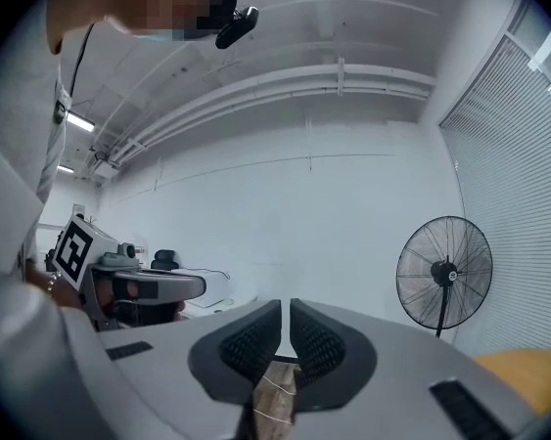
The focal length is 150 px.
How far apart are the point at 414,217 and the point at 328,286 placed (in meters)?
1.09

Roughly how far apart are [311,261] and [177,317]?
129.1cm

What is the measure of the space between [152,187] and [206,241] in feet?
5.76

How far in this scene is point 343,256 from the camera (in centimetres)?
127.1

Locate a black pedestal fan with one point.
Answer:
[445, 274]

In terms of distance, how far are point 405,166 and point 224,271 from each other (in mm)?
2286

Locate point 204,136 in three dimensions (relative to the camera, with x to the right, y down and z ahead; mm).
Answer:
(-1132, -1321, 2087)

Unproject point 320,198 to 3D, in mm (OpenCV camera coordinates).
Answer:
(442, -220, 1423)

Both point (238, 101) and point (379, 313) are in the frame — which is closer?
point (379, 313)

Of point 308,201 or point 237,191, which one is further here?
point 237,191

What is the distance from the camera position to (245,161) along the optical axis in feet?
5.73

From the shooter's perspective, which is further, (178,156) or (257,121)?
(178,156)

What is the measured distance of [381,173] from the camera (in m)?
1.28

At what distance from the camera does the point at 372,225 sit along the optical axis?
4.059 feet

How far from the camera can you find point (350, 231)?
128.9cm

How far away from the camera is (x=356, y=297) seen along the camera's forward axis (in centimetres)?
116.6

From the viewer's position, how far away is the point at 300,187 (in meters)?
1.50

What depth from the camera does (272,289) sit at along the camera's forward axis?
139.8cm
